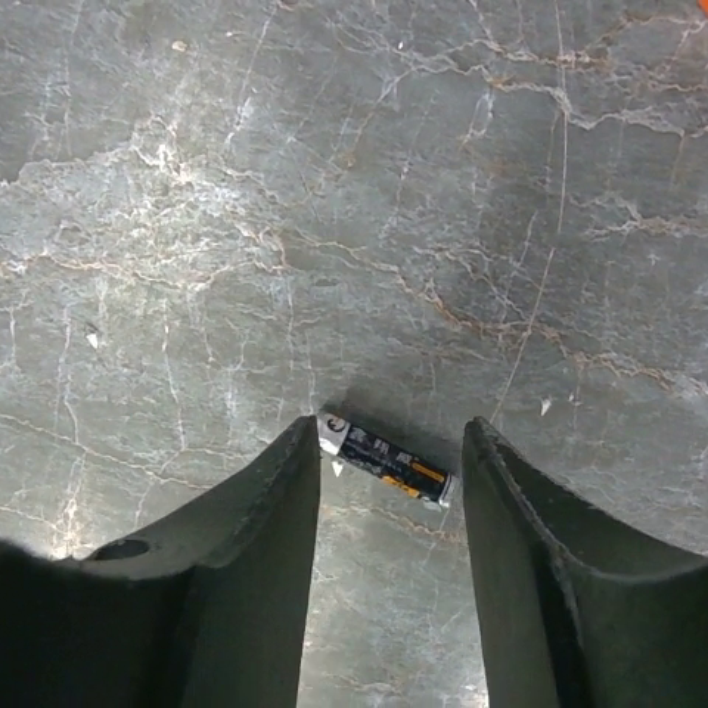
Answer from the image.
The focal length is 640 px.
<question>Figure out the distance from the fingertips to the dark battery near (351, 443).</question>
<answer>approx. 1.9 cm</answer>
